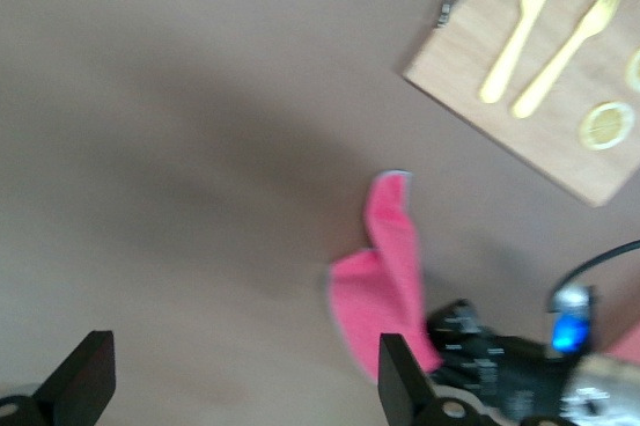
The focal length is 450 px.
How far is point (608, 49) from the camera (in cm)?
50.5
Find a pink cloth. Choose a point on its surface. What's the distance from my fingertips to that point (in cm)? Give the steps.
Where the fingertips would meet: at (248, 341), depth ≈ 16.4 cm
Pink cloth: at (374, 293), depth ≈ 57.7 cm
Forward = object depth - fingertip depth = 57.7 - 16.4 = 41.3 cm
Right of the fingertips ≈ 13.6 cm
Down from the fingertips ≈ 9.5 cm
Distance = sqrt(forward^2 + right^2 + down^2) = sqrt(41.3^2 + 13.6^2 + 9.5^2) = 44.5 cm
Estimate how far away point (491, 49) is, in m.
0.487
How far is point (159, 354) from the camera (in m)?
0.618
